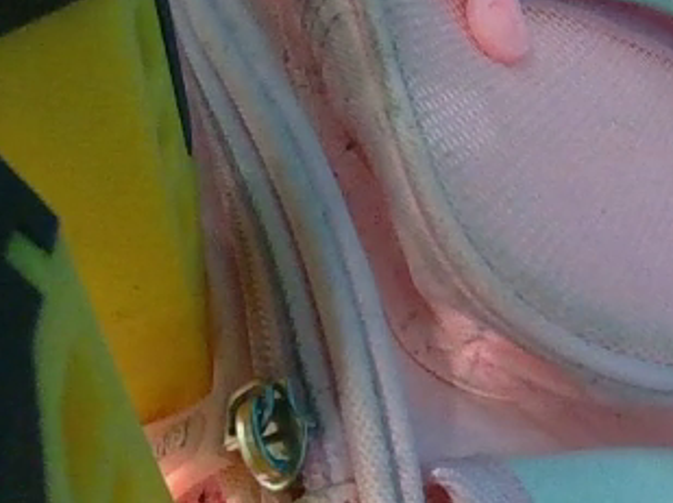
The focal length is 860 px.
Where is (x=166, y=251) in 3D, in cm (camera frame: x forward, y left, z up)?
(10.4, 2.0, 0.0)

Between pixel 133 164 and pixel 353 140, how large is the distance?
48 millimetres

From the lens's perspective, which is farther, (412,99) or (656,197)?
(656,197)

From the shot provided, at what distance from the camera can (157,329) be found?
0.112 metres

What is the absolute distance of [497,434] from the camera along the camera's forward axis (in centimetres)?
13.2

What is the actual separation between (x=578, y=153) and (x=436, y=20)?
3.5cm

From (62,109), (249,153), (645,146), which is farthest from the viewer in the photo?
(645,146)

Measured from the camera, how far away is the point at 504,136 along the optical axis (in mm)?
147

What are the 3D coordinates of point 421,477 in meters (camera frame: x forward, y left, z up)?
(0.103, -0.011, -0.028)

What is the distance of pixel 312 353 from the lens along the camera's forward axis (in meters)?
0.105

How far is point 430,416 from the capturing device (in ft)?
0.411

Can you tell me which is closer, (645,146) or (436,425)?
(436,425)

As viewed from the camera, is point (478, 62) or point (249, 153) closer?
point (249, 153)

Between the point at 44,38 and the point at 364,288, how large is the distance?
0.045m

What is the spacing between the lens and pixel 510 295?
0.128m

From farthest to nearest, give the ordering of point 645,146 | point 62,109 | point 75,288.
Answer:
point 645,146
point 62,109
point 75,288

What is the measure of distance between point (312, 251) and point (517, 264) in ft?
0.126

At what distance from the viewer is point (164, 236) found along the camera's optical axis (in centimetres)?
10.3

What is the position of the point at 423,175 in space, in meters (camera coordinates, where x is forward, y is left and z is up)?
(0.127, -0.013, 0.011)

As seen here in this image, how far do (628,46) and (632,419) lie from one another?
8.5cm

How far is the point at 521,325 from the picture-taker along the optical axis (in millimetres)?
127

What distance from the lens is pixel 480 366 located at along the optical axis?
133 mm
